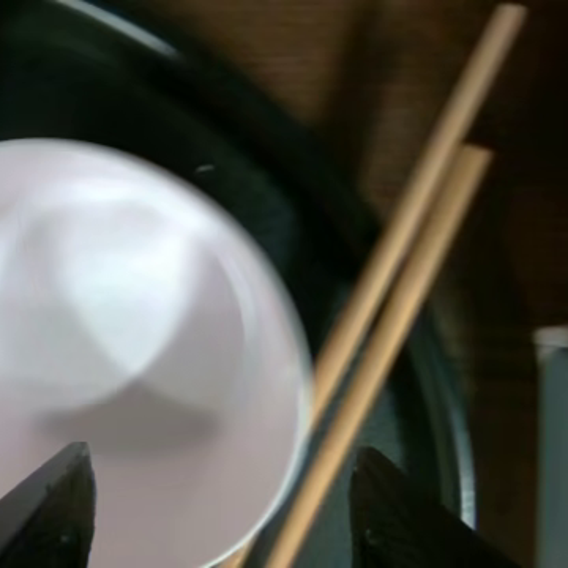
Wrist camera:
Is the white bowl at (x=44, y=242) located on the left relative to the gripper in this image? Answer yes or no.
Yes
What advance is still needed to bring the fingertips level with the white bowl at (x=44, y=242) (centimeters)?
7.2
